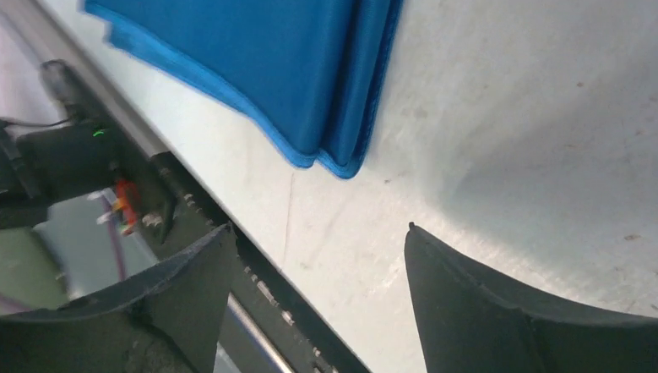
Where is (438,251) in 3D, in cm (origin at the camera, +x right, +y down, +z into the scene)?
(3.4, 2.0, 11.4)

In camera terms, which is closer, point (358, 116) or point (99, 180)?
point (358, 116)

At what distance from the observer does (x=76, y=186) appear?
1.011 ft

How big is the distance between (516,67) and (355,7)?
0.066 meters

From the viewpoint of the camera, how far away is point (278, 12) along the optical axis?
6.84 inches

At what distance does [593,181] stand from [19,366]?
15.3 cm

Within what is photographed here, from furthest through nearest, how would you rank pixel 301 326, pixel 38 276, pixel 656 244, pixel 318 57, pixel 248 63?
pixel 38 276, pixel 301 326, pixel 248 63, pixel 318 57, pixel 656 244

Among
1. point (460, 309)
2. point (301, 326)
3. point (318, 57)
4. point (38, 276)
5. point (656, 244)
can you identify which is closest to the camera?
point (460, 309)

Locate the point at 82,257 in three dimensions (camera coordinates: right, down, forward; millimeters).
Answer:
(-400, 115, 577)

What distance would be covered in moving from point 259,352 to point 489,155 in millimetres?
247

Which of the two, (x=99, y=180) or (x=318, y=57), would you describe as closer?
(x=318, y=57)

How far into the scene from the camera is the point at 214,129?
246mm

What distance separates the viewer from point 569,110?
0.121 meters

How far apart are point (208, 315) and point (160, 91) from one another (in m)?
0.216

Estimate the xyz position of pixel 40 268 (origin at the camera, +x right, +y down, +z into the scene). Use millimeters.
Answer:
(-594, 168, 729)

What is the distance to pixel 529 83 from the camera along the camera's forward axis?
126mm

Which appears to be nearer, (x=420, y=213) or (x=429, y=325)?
(x=429, y=325)

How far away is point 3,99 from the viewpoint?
0.540 m

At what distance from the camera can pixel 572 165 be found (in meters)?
0.125

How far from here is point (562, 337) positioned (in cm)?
5.4

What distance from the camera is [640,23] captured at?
10.5cm

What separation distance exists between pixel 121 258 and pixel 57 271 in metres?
0.408
